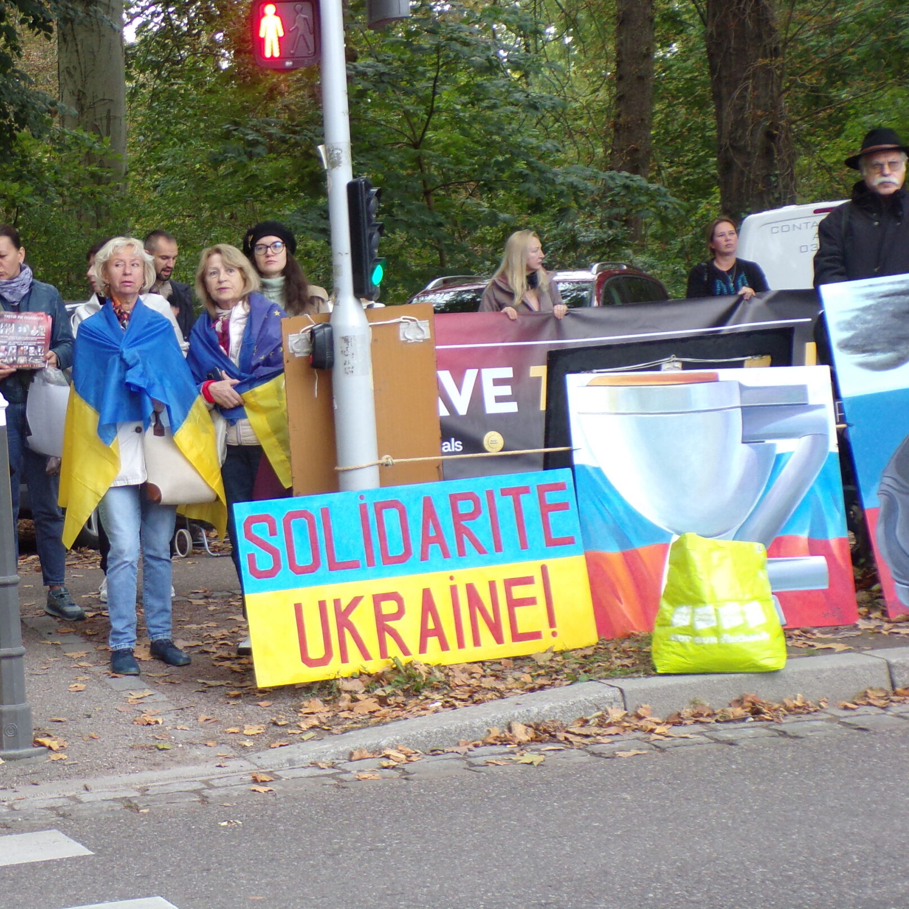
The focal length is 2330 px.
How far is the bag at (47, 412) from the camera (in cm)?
960.0
